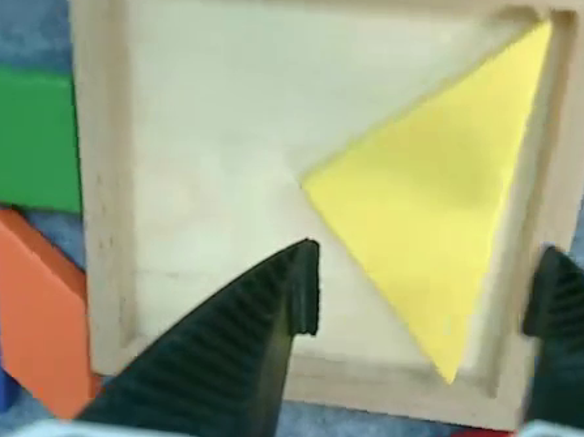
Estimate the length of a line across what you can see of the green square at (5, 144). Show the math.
Physical size ≈ 3.5 cm
Endpoints: (5, 67), (5, 204)
Size in the image = 204 - 67 = 137 px
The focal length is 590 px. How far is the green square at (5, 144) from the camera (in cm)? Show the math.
Distance from the camera = focal length * physical size / size in the image = 590 * 3.5 / 137 = 15.1 cm
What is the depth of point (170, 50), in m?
0.14
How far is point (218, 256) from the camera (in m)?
0.16
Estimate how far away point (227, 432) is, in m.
0.08
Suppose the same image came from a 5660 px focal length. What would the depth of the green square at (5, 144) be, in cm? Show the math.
Distance from the camera = focal length * physical size / size in the image = 5660 * 3.5 / 137 = 144.6 cm
